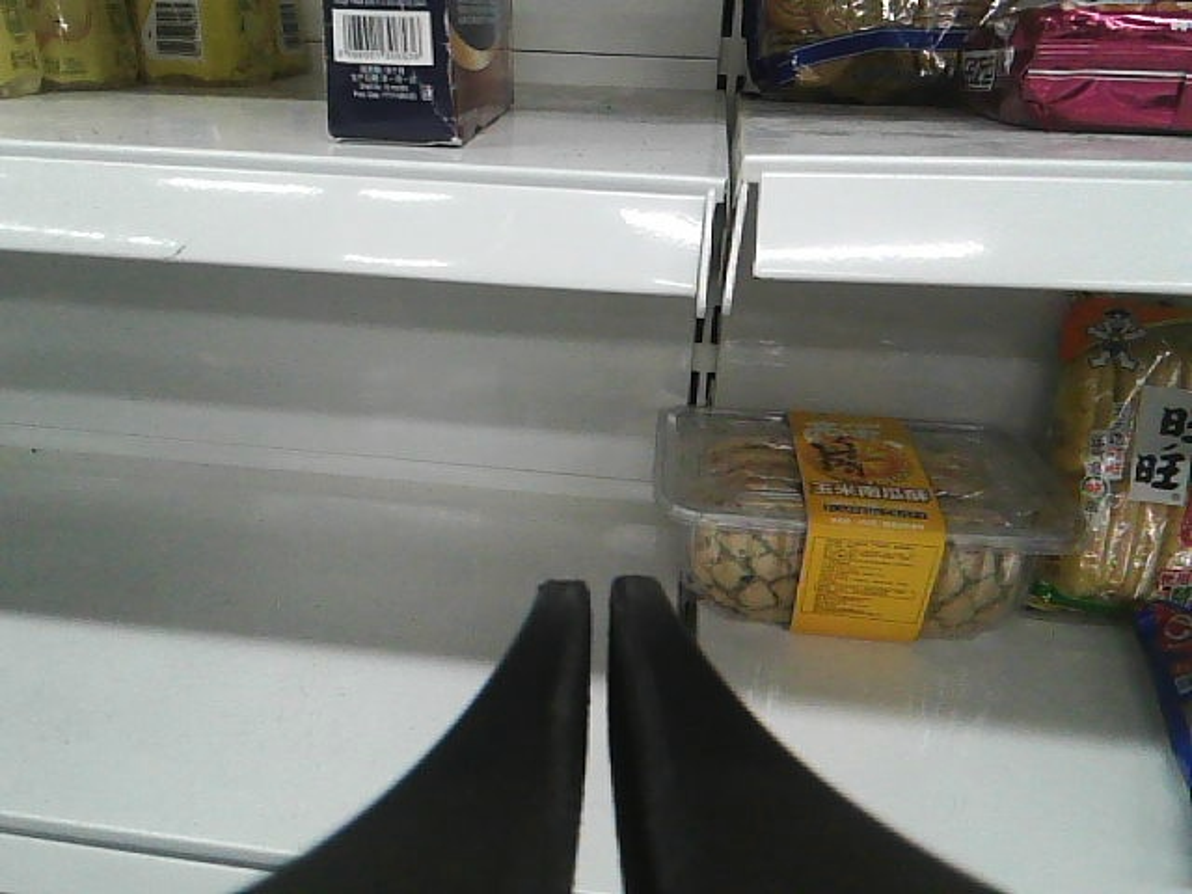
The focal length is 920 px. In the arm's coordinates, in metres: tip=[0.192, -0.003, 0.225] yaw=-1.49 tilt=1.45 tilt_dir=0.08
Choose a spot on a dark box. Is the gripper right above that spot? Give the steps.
Dark box: at (419, 69)
Spot straight below the gripper: below the picture
Gap right in the picture ≈ -0.055 m
Gap up in the picture ≈ 0.213 m
Picture right, in the arm's axes = (cos(yaw), sin(yaw)) = (cos(-1.49), sin(-1.49)) = (0.081, -0.997)
Picture up, in the arm's axes = (-sin(yaw), cos(yaw)) = (0.997, 0.081)
Move = gap right × picture right + gap up × picture up = -0.055 × (0.081, -0.997) + 0.213 × (0.997, 0.081) = (0.208, 0.072) m
Target = tip + move = (0.192, -0.003) + (0.208, 0.072) = (0.400, 0.069) m
Distance to move = √(0.208² + 0.072²) = 0.220 m
Lined up (within 0.02 m)? 0.220 ≥ 0.02, so no
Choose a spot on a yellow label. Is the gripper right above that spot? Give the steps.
Yellow label: at (876, 520)
Spot straight below the gripper: below the picture
Gap right in the picture ≈ 0.160 m
Gap up in the picture ≈ 0.320 m
Picture right, in the arm's axes = (cos(yaw), sin(yaw)) = (cos(-1.49), sin(-1.49)) = (0.081, -0.997)
Picture up, in the arm's axes = (-sin(yaw), cos(yaw)) = (0.997, 0.081)
Move = gap right × picture right + gap up × picture up = 0.160 × (0.081, -0.997) + 0.320 × (0.997, 0.081) = (0.332, -0.134) m
Target = tip + move = (0.192, -0.003) + (0.332, -0.134) = (0.524, -0.137) m
Distance to move = √(0.332² + (-0.134)²) = 0.358 m
Lined up (within 0.02 m)? 0.358 ≥ 0.02, so no
